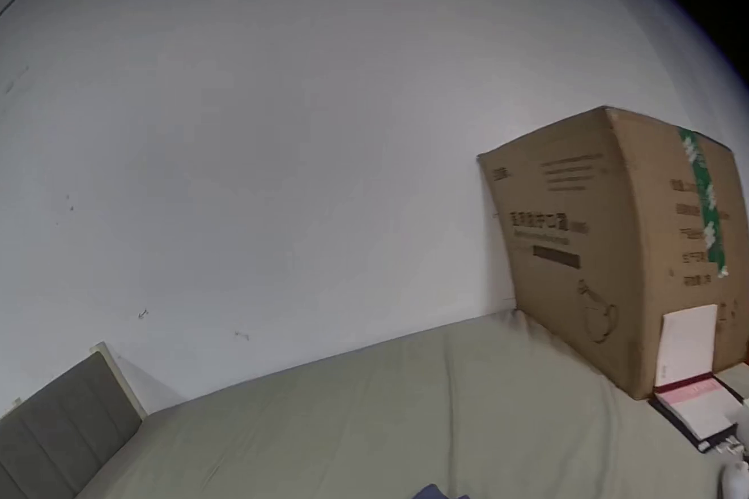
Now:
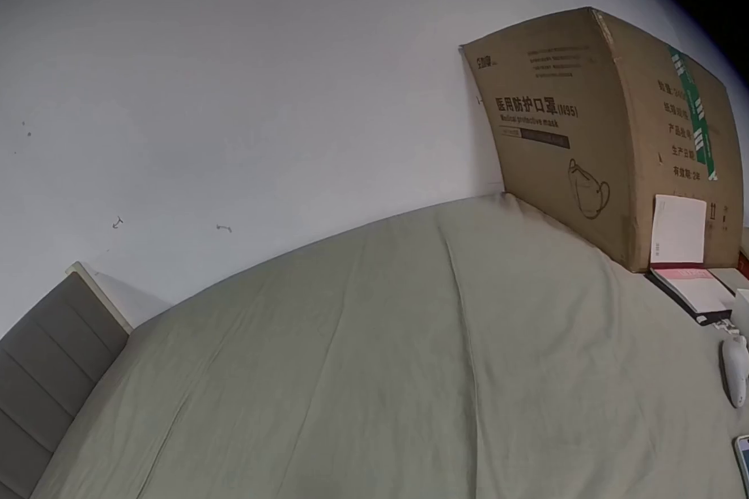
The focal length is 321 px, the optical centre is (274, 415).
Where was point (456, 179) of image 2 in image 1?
[469, 295]
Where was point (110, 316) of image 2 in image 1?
[127, 400]
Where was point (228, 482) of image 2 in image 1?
out of view
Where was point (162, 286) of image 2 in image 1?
[179, 380]
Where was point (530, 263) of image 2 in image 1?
[531, 398]
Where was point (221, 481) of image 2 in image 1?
out of view
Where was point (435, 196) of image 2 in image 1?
[447, 314]
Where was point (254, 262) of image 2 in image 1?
[268, 370]
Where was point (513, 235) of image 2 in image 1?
[518, 364]
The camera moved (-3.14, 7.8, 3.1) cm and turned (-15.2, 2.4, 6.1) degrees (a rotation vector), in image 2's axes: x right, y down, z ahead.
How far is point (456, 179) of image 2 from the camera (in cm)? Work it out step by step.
Match in image 1: (469, 295)
Lens distortion: too large to triangulate
Estimated depth ≈ 71.0 cm
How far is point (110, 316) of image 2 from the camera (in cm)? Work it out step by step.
Match in image 1: (127, 400)
Lens distortion: too large to triangulate
Estimated depth ≈ 115.6 cm
